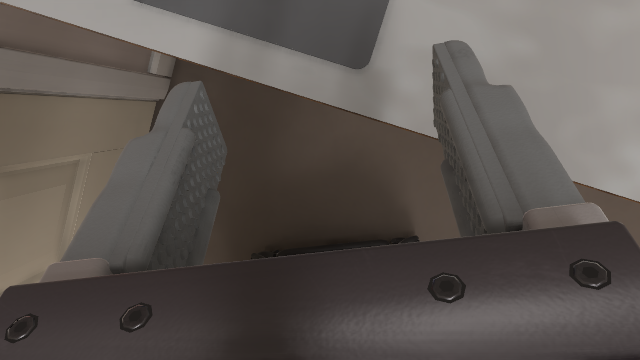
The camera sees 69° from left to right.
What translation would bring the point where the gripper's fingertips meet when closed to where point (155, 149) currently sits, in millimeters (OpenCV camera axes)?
(-42, 18, -34)

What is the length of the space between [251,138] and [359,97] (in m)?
0.838

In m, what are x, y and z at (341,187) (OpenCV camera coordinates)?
(0.050, 0.018, 1.095)

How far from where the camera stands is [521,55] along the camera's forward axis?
268 millimetres

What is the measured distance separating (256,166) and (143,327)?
104.6 centimetres

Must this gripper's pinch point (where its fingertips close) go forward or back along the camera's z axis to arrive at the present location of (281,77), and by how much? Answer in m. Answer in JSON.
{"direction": "forward", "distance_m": 0.128}

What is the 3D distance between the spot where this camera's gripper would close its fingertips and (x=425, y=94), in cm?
14.0

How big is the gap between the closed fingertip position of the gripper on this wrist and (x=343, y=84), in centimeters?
13.0

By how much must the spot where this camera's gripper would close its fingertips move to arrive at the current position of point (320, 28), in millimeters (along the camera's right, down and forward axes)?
(0, -62, 120)

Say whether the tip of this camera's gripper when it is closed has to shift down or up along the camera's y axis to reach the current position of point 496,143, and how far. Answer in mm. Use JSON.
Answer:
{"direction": "down", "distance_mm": 18}

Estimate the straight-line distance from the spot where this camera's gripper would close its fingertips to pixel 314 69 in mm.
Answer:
132

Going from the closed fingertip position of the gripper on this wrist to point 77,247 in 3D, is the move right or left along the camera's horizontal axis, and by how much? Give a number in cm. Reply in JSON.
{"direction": "left", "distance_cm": 4.9}

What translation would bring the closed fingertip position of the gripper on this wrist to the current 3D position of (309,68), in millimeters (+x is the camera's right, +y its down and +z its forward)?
(-7, -41, 126)

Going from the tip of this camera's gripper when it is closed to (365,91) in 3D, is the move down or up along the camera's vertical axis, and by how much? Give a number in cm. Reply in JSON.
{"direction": "up", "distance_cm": 2.7}

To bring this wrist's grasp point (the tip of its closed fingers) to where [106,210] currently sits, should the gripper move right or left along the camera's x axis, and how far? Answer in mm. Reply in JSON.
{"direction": "left", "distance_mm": 47}

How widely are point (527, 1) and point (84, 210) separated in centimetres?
88.6

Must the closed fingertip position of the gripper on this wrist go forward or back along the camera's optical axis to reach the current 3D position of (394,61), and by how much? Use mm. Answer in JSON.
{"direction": "forward", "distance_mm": 122}

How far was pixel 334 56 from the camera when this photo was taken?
27.3cm

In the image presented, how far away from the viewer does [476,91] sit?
112 mm

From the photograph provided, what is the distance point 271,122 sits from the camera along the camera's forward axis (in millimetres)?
1085
